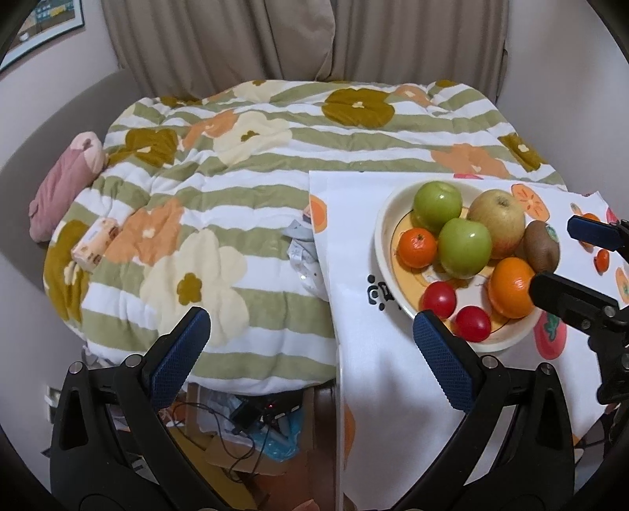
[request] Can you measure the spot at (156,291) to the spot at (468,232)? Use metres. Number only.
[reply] 0.524
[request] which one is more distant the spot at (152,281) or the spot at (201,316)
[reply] spot at (152,281)
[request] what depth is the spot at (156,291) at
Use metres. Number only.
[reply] 0.416
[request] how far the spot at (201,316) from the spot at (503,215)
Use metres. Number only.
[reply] 0.247
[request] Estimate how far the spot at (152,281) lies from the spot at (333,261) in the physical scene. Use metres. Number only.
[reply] 0.413
